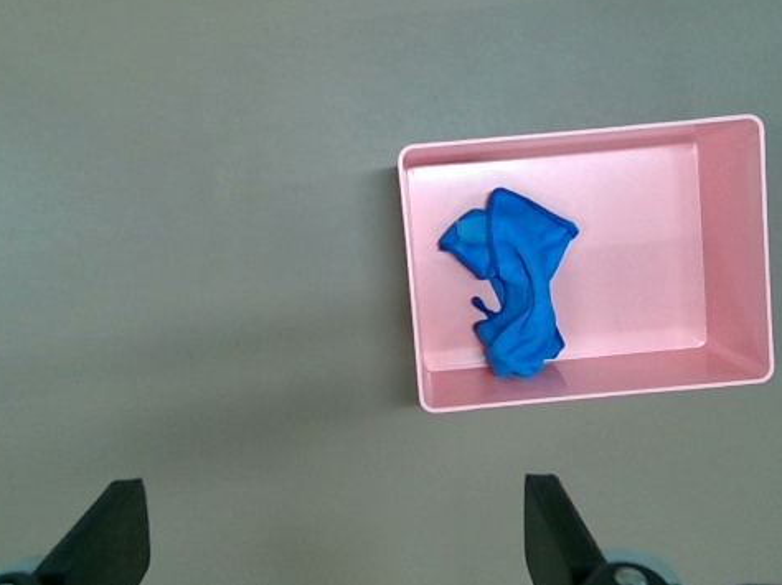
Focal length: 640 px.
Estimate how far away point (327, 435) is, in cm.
68.2
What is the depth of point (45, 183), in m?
0.665
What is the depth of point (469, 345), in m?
0.672
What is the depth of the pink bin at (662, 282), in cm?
59.7
